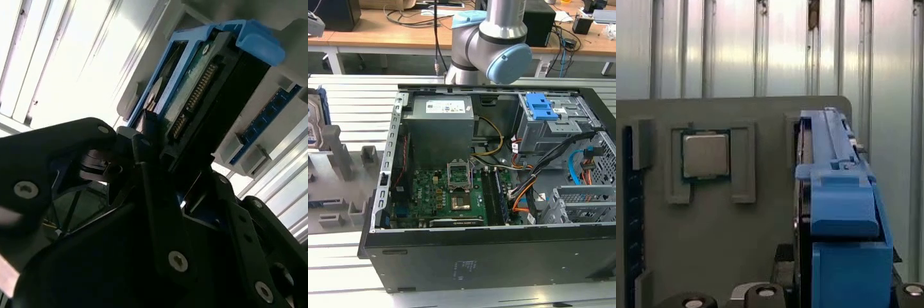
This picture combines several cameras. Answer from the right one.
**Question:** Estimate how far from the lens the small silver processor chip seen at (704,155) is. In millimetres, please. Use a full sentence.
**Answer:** The z-distance from the camera to the small silver processor chip seen at (704,155) is 303 millimetres.

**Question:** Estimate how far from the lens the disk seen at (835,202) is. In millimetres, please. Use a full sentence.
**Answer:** The z-distance from the camera to the disk seen at (835,202) is 111 millimetres.

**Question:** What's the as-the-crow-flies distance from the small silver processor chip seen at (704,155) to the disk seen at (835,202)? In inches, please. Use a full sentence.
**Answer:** A string stretched from the small silver processor chip seen at (704,155) to the disk seen at (835,202) would measure 8.2 inches.

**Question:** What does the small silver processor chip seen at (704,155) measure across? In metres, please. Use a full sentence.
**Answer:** A grasp on the small silver processor chip seen at (704,155) requires a jaw opening of about 0.032 metres.

